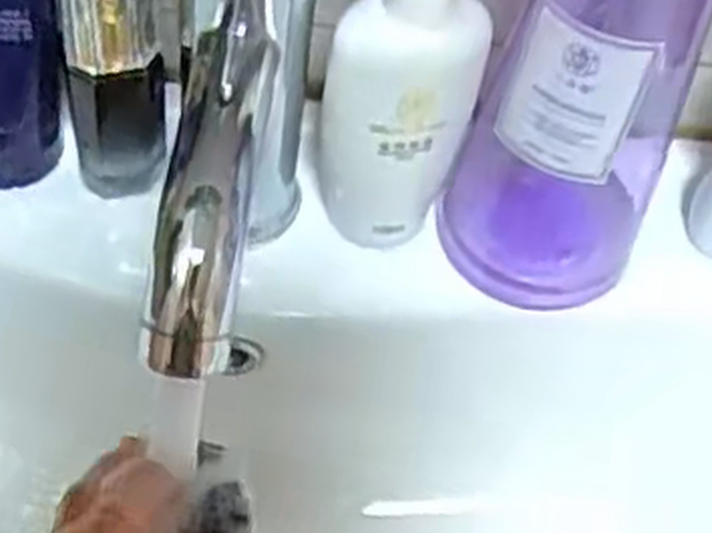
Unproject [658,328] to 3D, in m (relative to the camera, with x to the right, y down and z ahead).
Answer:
(0.129, 0.026, 0.527)

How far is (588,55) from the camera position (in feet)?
1.201

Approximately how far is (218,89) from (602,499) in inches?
10.39

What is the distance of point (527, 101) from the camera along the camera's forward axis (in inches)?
15.41

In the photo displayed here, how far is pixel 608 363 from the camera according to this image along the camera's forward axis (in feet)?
1.751

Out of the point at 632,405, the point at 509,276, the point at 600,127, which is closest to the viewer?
the point at 600,127

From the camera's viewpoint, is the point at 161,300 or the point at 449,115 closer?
the point at 161,300

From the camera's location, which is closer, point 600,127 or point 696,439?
point 600,127

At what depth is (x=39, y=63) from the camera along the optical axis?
1.393 feet

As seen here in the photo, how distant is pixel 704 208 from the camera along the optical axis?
1.546ft

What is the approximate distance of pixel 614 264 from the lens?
18.36 inches

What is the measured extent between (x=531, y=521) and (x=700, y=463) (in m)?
0.074

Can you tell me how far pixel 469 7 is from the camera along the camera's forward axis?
382 mm

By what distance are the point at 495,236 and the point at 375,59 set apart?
11.3cm

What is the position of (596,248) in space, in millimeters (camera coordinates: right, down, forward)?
(91, -7, 468)

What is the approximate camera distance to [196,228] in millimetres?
342

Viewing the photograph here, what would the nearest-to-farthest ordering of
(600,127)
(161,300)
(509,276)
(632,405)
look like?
(161,300)
(600,127)
(509,276)
(632,405)

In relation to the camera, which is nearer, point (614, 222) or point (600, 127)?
point (600, 127)

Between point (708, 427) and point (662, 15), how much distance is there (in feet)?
0.675

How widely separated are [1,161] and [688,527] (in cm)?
31.3

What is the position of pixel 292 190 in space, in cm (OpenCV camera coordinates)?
(-2.5, -3.0, 46.4)

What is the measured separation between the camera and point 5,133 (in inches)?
17.50

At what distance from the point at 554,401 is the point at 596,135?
0.180 meters
